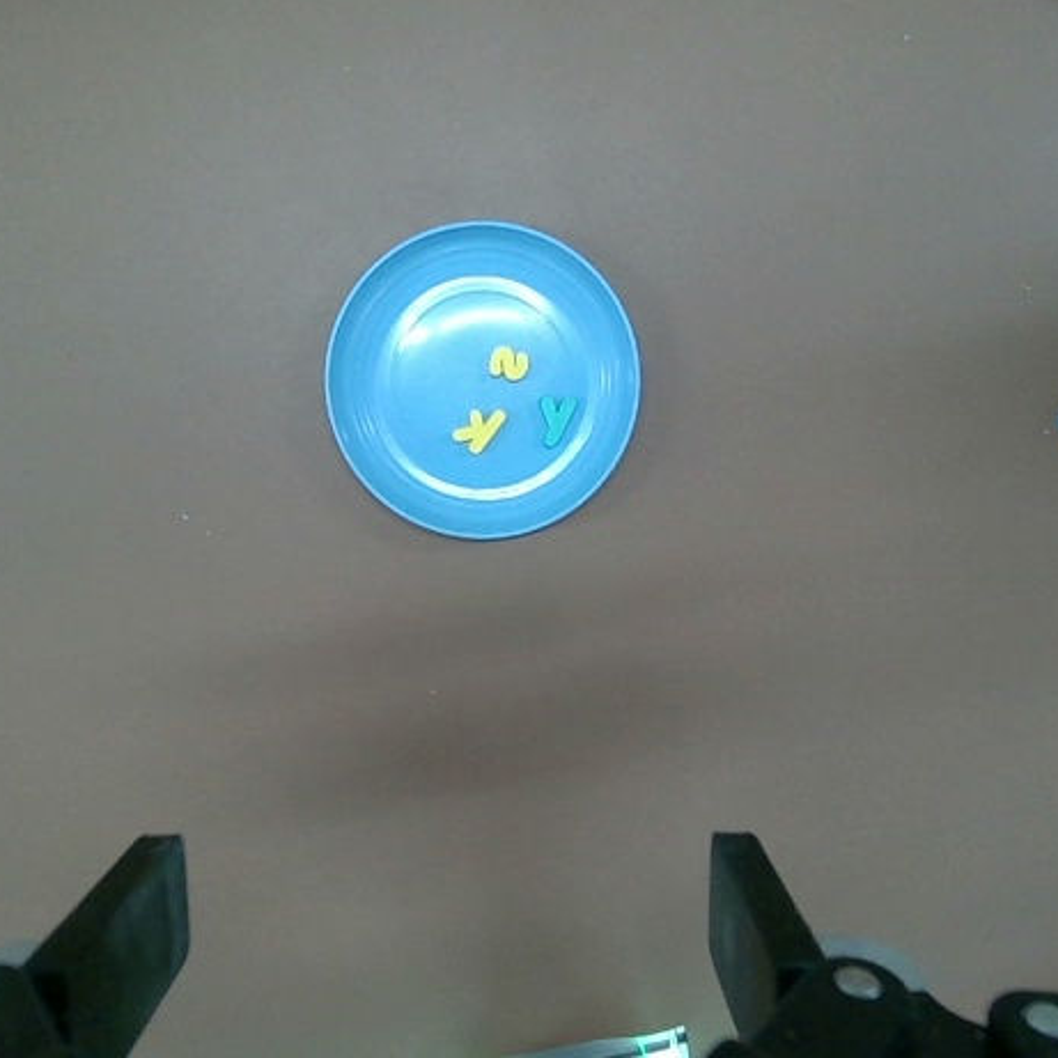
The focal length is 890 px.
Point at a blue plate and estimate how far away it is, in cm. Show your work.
Position in the image: (483, 356)
Opposite edges: (483, 223), (483, 538)
Span in the image = 538 − 223 = 315 px
Actual span ≈ 19.8 cm
Depth = focal length × actual span ÷ span in the image = 890 × 19.8 ÷ 315 = 55.9 cm
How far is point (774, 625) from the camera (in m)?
0.62
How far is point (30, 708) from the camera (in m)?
0.60
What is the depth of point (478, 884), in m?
0.63
